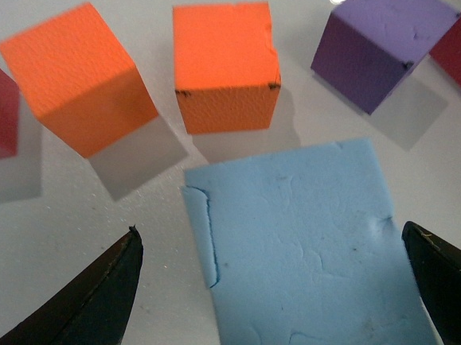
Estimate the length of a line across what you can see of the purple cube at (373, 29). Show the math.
Physical size ~ 5.8 cm
Edges: (343, 3), (414, 66)
Size in pixels = sqrt((414 - 343)**2 + (66 - 3)**2) = 95 px
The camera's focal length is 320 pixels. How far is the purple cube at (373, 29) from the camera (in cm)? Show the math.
Distance from the camera = focal length * physical size / size in pixels = 320 * 5.8 / 95 = 19.5 cm
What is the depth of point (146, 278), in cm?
19.5
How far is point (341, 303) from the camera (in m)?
0.08
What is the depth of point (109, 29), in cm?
17.9
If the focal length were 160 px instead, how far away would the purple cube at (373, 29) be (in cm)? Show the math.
Distance from the camera = focal length * physical size / size in pixels = 160 * 5.8 / 95 = 9.8 cm
